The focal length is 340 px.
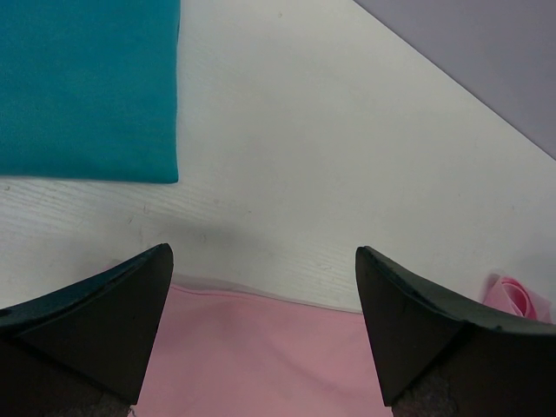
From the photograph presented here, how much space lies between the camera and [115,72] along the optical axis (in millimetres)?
192

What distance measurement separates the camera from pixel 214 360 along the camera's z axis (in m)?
0.25

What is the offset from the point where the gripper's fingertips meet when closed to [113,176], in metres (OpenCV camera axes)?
(-0.091, -0.038, 0.052)

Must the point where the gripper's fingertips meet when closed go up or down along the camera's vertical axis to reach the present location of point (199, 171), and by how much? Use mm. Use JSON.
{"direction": "up", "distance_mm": 46}

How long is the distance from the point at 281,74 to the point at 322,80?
39 millimetres

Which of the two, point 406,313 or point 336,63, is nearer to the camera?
point 406,313

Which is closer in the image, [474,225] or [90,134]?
[90,134]

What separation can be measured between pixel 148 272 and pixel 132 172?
4.01 inches

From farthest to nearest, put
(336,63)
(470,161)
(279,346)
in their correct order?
(470,161)
(336,63)
(279,346)

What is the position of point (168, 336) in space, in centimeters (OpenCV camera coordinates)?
(-7.5, 8.6, 23.5)

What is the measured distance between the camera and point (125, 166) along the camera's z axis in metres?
0.20

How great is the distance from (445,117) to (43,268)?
0.38 metres

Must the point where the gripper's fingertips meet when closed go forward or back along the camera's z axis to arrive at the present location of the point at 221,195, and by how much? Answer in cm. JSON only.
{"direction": "forward", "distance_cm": 10.2}

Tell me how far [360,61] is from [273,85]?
9.3 cm

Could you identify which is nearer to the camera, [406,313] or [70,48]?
[406,313]

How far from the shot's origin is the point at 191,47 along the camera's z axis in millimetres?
241

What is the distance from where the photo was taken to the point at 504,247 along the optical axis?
1.307 feet

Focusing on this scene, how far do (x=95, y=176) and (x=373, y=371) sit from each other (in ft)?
0.93

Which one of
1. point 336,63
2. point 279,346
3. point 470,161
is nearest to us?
point 279,346

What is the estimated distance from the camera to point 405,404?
92mm

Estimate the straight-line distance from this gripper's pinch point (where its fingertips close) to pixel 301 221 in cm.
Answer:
13.3

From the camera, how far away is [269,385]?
268 mm

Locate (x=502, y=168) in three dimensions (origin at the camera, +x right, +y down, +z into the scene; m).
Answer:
(0.265, -0.052, 0.396)

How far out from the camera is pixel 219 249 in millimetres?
250

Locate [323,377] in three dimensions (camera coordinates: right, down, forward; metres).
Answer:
(0.040, 0.141, 0.290)

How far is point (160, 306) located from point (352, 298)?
20.7cm

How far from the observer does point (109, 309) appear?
0.308 ft
